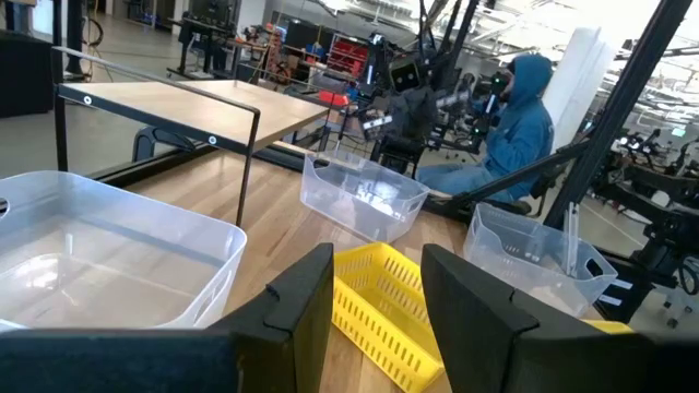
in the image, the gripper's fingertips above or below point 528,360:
Above
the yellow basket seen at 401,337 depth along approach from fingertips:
0.138 m
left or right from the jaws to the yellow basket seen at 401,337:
Right
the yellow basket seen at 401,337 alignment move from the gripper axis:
Right: 0.030 m; down: 0.151 m
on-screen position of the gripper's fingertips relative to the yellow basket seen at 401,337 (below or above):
Above
